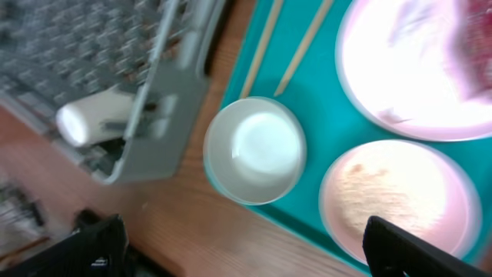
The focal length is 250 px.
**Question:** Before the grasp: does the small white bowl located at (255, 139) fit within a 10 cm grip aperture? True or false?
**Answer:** False.

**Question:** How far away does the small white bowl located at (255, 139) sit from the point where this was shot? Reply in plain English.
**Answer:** It's about 32.3 cm away.

